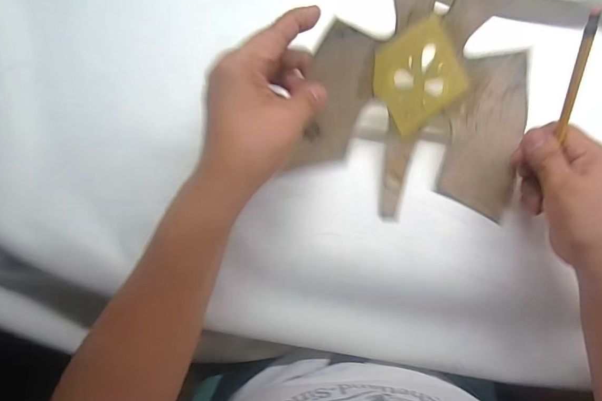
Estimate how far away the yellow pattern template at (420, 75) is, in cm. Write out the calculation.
Endpoints: (375, 99), (456, 47)
Real span ≈ 7.8 cm
Apparent span = √((456 − 375)² + (99 − 47)²) = 96 px
Focal length ≈ 400 px
Depth = focal length × real span ÷ apparent span = 400 × 7.8 ÷ 96 = 32.5 cm
